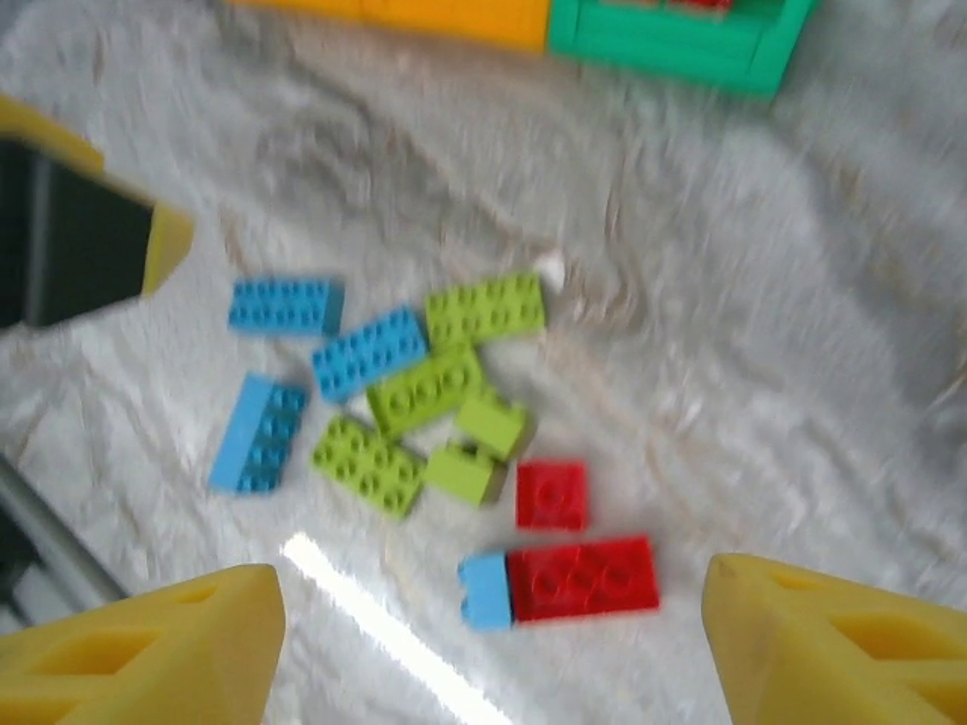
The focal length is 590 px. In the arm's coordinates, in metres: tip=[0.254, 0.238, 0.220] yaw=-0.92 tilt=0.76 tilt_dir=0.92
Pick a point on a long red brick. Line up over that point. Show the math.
Long red brick: pixel (582, 577)
Spot straight below the gripper: (595, 552)
Gap right in the image ≈ -0.007 m
Gap up in the image ≈ -0.011 m
Image right, in the arm's axes = (cos(yaw), sin(yaw)) = (cos(-0.92), sin(-0.92)) = (0.606, -0.796)
Image up, in the arm's axes = (-sin(yaw), cos(yaw)) = (0.796, 0.606)
Move = gap right × image right + gap up × image up = -0.007 × (0.606, -0.796) + (-0.011) × (0.796, 0.606) = (-0.013, -0.001) m
Goal = tip + move = (0.254, 0.238) + (-0.013, -0.001) = (0.241, 0.237) m
Length of the move = √((-0.013)² + (-0.001)²) = 0.013 m
Lined up before moving (within 0.02 m)? 0.013 < 0.02, so yes
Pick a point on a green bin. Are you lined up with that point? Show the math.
Green bin: pixel (680, 38)
Spot straight below the gripper: (595, 552)
Gap right in the image ≈ 0.061 m
Gap up in the image ≈ 0.240 m
Image right, in the arm's axes = (cos(yaw), sin(yaw)) = (cos(-0.92), sin(-0.92)) = (0.606, -0.796)
Image up, in the arm's axes = (-sin(yaw), cos(yaw)) = (0.796, 0.606)
Move = gap right × image right + gap up × image up = 0.061 × (0.606, -0.796) + 0.240 × (0.796, 0.606) = (0.228, 0.097) m
Goal = tip + move = (0.254, 0.238) + (0.228, 0.097) = (0.482, 0.335) m
Length of the move = √(0.228² + 0.097²) = 0.248 m
Lined up (within 0.02 m)? 0.248 ≥ 0.02, so no
